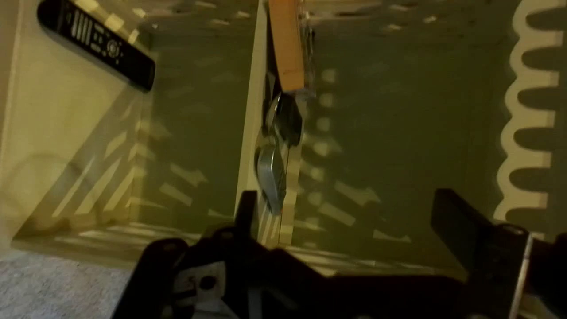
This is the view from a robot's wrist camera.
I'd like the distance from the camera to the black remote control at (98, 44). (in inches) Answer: The estimated depth of the black remote control at (98, 44) from the camera is 19.5 in.
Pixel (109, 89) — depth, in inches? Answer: The range from the camera to pixel (109, 89) is 22.1 in.
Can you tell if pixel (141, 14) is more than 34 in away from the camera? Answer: no
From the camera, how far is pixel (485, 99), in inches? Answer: The range from the camera to pixel (485, 99) is 20.6 in.
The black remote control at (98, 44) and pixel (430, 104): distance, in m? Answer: The distance of the black remote control at (98, 44) from pixel (430, 104) is about 0.536 m.
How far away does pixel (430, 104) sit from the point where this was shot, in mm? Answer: Relative to the camera, pixel (430, 104) sits at a depth of 544 mm.
